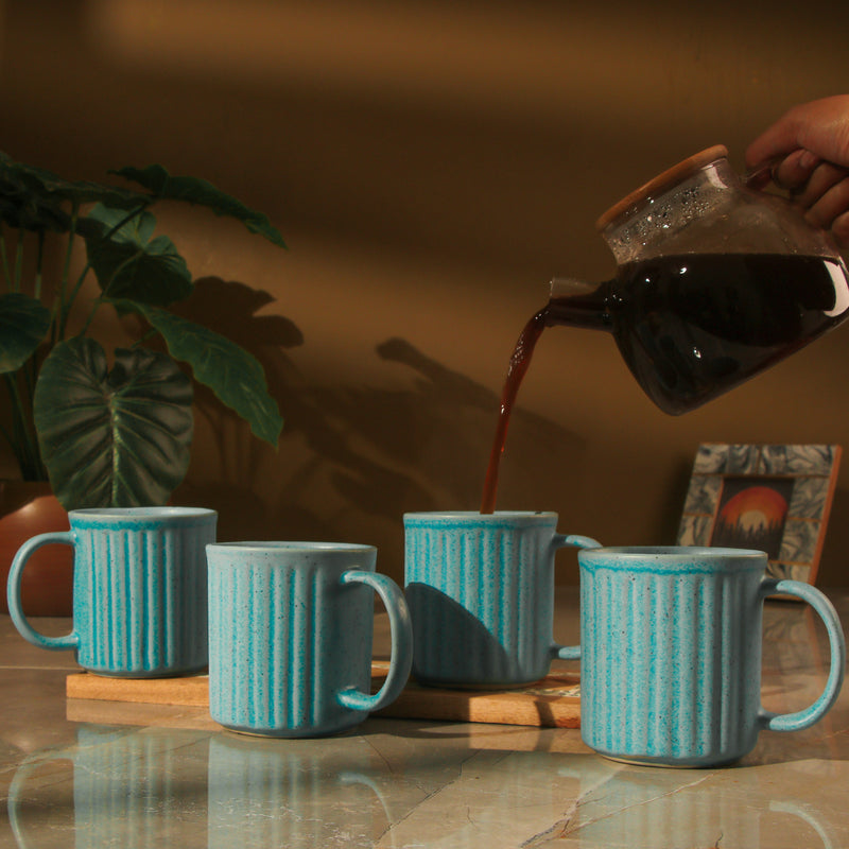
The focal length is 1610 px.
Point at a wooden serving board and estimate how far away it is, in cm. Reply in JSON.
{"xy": [410, 704], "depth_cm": 88.2}
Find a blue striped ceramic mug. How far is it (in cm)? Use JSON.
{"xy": [131, 590], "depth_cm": 90.1}
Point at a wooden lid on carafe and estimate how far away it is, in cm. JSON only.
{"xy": [662, 183], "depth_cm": 85.3}
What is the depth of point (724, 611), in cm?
76.9
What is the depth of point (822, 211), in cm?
96.6
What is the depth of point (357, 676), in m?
0.832
